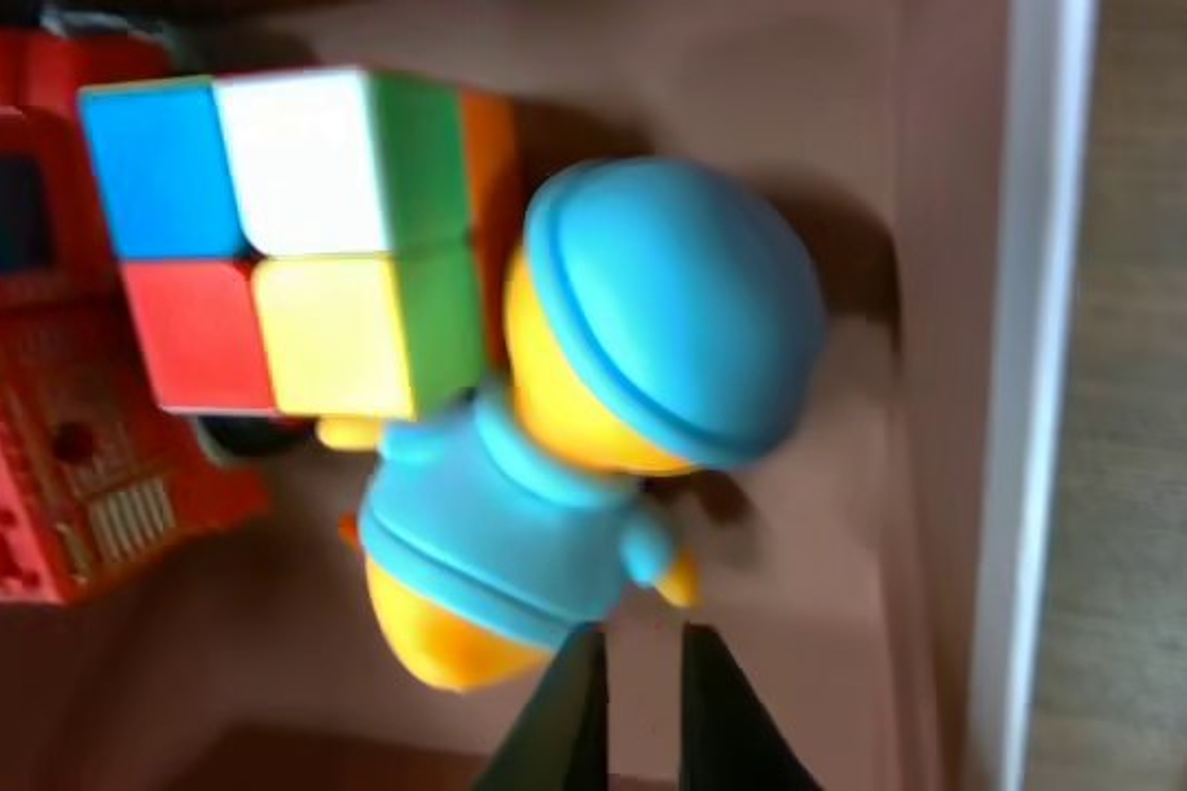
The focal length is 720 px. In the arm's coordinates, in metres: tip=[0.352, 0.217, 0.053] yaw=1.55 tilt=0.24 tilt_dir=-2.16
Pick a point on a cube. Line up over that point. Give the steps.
Cube: pixel (187, 295)
Going straight down, the gripper lands at: (683, 548)
Gap right in the image: about -0.070 m
Gap up in the image: about 0.045 m
Image right, in the arm's axes = (cos(yaw), sin(yaw)) = (cos(1.55), sin(1.55)) = (0.021, 1.000)
Image up, in the arm's axes = (-sin(yaw), cos(yaw)) = (-1.000, 0.021)
Move = gap right * image right + gap up * image up = -0.070 * (0.021, 1.000) + 0.045 * (-1.000, 0.021) = (-0.046, -0.069) m
Goal = tip + move = (0.352, 0.217) + (-0.046, -0.069) = (0.306, 0.148) m
Distance to move = sqrt((-0.046)^2 + (-0.069)^2) = 0.083 m
Lined up before the move (within 0.02 m)? 0.083 >= 0.02, so no
